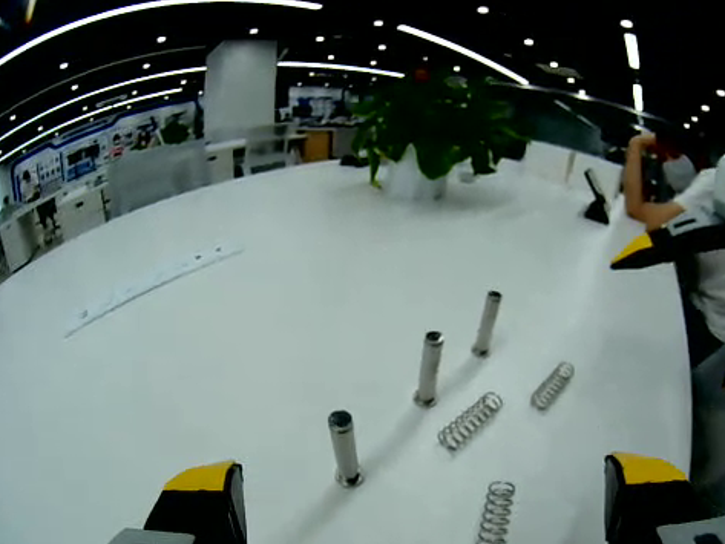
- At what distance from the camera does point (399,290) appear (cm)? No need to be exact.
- ~36 centimeters
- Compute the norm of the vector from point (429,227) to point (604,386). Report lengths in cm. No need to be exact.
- ~38 centimeters
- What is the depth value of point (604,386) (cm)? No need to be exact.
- ~21 centimeters
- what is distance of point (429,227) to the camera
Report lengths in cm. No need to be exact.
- ~54 centimeters
